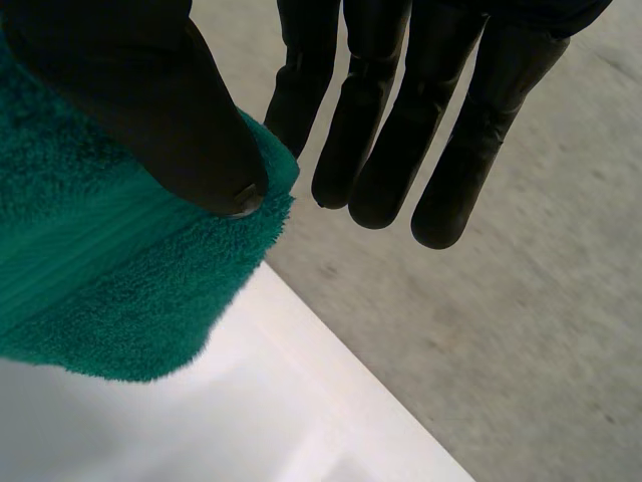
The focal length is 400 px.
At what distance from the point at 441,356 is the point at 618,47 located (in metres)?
0.496

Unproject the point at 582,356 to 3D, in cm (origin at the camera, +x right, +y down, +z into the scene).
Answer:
(37.3, 16.8, 55.2)

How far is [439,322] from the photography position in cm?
61.9

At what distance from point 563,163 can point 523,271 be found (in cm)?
16.2

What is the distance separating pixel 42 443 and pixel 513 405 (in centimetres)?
58.8

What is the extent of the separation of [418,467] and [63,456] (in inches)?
17.11

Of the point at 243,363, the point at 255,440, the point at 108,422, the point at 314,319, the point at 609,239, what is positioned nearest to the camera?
the point at 108,422

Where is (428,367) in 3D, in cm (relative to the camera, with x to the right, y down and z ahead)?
(17.7, 20.6, 62.7)

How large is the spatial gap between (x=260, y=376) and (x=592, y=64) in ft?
1.953

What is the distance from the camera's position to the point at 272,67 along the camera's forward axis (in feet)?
2.304

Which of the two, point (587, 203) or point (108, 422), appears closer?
point (108, 422)

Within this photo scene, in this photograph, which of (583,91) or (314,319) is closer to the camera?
(583,91)

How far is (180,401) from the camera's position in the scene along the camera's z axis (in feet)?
1.139

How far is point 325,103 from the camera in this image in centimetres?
67.0

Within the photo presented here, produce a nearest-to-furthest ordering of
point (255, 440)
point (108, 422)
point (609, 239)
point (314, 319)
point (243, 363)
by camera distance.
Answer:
point (108, 422) → point (255, 440) → point (243, 363) → point (609, 239) → point (314, 319)

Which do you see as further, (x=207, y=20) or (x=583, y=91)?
(x=207, y=20)

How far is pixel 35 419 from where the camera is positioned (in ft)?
0.852

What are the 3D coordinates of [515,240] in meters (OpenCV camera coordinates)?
(0.289, 0.004, 0.576)

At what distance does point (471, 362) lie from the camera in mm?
604

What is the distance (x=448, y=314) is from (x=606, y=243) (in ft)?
0.771

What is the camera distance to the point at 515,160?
57.2 cm

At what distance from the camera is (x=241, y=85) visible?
72.6 centimetres

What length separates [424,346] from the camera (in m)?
0.629
